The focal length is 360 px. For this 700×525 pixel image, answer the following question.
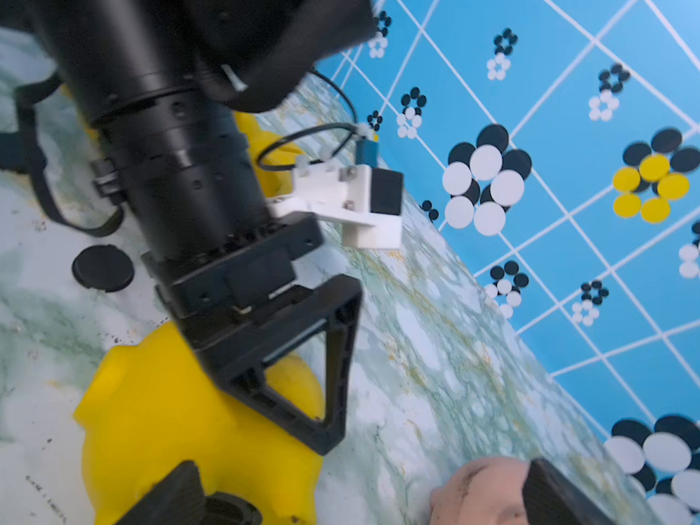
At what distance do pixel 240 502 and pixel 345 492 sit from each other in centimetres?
14.3

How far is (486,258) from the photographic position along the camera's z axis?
66.0 centimetres

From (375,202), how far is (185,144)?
109 millimetres

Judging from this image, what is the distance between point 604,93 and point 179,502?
672 millimetres

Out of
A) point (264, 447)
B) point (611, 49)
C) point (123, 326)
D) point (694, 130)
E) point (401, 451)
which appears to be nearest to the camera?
point (264, 447)

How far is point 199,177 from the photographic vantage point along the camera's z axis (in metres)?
0.151

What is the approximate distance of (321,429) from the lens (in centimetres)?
16.9

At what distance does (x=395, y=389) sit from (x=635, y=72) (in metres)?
0.527

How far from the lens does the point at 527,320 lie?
0.632 meters

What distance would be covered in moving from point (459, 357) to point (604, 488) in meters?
0.276

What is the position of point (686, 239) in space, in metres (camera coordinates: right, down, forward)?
(0.467, -0.029, 0.497)

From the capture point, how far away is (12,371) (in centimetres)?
19.5

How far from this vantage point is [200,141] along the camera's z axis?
152 mm

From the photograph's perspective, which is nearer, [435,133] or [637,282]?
[637,282]

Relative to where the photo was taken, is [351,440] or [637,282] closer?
[351,440]

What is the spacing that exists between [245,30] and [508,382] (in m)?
0.555

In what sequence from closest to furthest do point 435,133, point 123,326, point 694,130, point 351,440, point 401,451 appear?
point 123,326 < point 351,440 < point 401,451 < point 694,130 < point 435,133

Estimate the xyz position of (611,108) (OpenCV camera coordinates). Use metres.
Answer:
(0.382, -0.209, 0.529)

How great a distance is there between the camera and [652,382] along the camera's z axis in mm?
537

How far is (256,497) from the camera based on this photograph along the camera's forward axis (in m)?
0.152

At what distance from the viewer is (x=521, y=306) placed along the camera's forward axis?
2.085 ft

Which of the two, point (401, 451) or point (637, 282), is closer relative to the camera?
point (401, 451)

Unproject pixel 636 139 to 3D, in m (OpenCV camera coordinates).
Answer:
(0.409, -0.163, 0.517)
